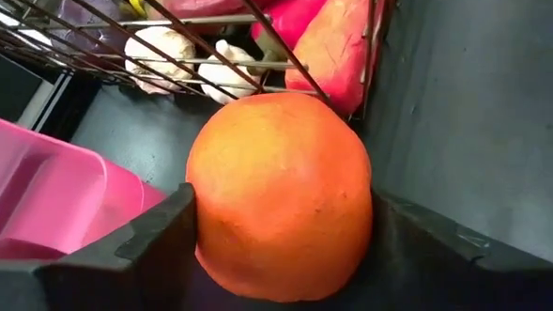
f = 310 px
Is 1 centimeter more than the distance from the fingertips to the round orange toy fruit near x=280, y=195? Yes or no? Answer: no
